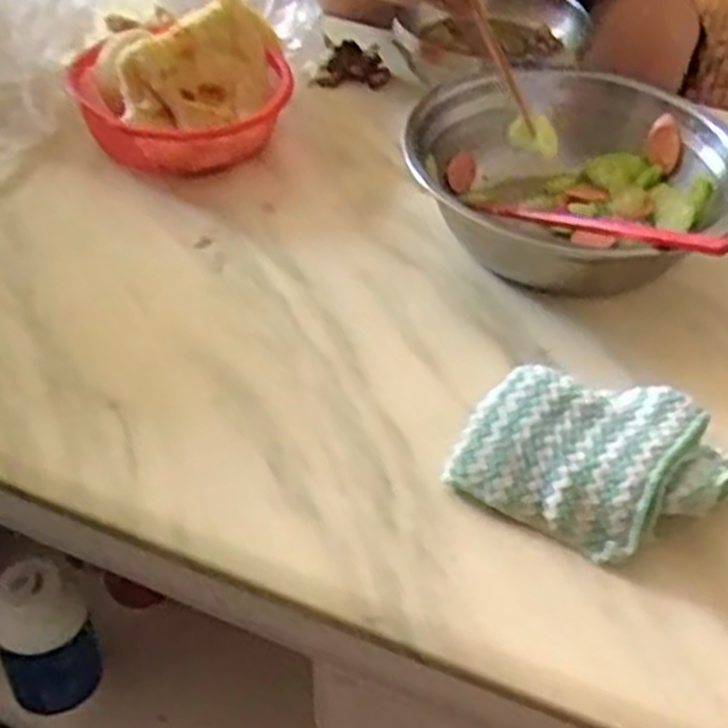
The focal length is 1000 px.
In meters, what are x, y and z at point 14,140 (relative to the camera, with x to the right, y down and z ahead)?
(-0.268, -0.171, 0.778)

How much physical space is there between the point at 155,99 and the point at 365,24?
0.294 meters

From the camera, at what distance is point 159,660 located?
81.4cm

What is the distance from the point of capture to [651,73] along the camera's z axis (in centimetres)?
99.6

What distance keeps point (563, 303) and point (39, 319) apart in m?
0.350

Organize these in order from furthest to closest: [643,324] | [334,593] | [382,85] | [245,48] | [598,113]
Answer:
[382,85], [245,48], [598,113], [643,324], [334,593]

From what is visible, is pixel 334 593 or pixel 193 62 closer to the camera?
pixel 334 593

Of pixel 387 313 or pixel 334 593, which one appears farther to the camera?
pixel 387 313

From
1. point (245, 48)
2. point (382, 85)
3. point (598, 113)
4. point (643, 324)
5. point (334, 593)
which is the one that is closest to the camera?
point (334, 593)

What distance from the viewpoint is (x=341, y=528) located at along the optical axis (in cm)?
54.7

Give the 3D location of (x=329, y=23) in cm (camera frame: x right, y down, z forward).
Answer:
(-3.3, -32.1, 94.5)

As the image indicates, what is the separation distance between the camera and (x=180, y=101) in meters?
0.776

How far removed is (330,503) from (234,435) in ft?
0.240

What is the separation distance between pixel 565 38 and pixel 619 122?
0.612 ft

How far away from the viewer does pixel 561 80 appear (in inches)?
30.29

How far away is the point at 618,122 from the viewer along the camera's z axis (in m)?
0.766

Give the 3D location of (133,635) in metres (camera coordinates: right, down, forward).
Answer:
(-0.183, 0.215, 0.803)

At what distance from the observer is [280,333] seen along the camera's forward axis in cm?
65.5

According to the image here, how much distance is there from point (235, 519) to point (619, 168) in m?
0.449

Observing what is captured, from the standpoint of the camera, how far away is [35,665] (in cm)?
77.9

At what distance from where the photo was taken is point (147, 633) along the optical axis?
80.7 cm

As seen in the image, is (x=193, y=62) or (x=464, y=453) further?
(x=193, y=62)

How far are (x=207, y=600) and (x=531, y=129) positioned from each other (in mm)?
409
